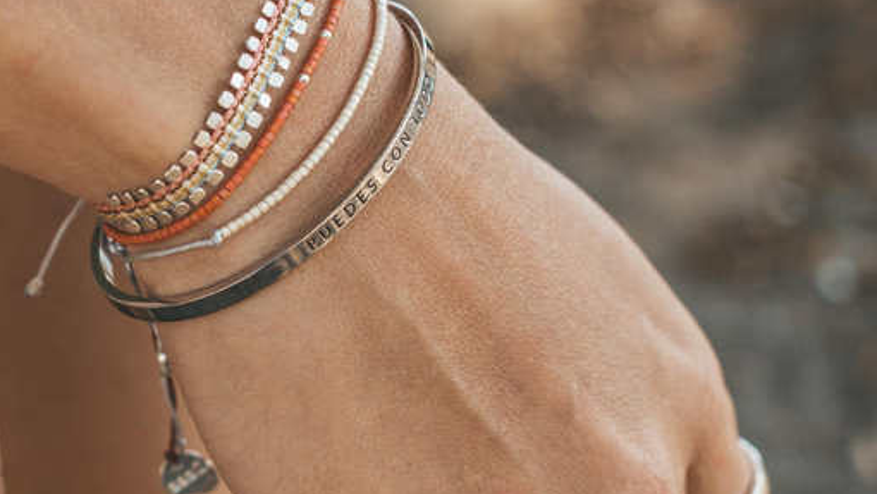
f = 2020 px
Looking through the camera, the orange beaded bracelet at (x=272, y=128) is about 0.297 m away.
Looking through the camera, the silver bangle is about 0.299 m away.
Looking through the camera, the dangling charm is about 0.333 m away.
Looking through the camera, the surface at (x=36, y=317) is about 0.399 m away.
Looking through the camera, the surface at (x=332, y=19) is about 0.302 m away.
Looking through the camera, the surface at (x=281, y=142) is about 0.299 m away.
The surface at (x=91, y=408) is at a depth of 0.404 m.
